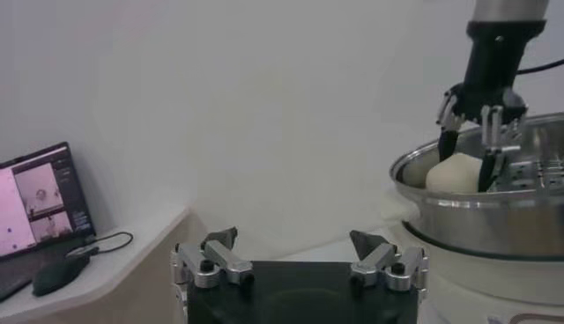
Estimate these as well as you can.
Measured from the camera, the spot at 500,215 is 10.7 inches away.
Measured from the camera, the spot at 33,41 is 28.0 inches away.
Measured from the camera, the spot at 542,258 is 10.4 inches away.
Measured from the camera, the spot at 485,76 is 12.3 inches away.
